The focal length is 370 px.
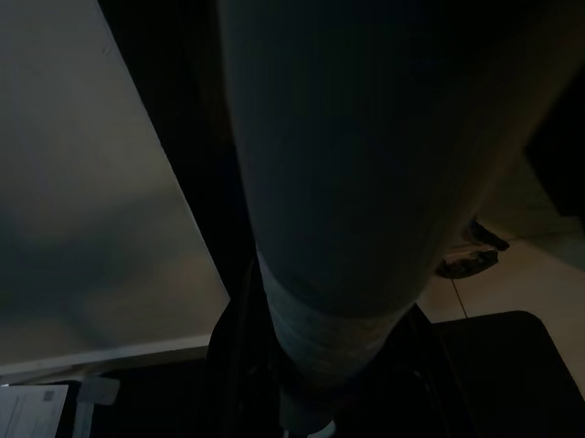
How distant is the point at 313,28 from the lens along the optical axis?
0.036 metres

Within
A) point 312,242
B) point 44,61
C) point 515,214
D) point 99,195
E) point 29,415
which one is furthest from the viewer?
point 515,214

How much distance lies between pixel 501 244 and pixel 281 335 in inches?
31.00

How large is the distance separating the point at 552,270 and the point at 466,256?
179mm

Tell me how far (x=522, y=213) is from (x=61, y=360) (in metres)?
0.895

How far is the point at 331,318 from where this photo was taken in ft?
0.185

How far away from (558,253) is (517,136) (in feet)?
2.911

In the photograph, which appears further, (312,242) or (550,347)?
(550,347)

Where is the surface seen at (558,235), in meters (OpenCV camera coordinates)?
(0.550, 0.038, 0.788)

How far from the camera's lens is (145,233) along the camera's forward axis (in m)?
0.342

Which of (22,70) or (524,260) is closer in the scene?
(22,70)

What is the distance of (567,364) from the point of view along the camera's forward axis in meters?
0.620

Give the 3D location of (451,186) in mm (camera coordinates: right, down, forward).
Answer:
(18, -4, 45)

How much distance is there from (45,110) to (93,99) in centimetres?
3.2

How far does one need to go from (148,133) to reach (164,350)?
1.427 feet

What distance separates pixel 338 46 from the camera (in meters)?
0.036

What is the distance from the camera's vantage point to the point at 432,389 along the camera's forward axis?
0.207 feet

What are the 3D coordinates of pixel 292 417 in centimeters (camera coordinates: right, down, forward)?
(-0.1, 4.4, 8.2)

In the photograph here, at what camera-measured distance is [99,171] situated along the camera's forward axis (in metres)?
0.277

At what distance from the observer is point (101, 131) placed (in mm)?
250

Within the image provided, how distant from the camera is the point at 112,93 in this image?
0.753ft

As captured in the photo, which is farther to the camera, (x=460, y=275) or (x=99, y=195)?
(x=460, y=275)

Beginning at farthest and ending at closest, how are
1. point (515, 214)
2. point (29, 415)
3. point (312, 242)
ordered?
point (515, 214)
point (29, 415)
point (312, 242)
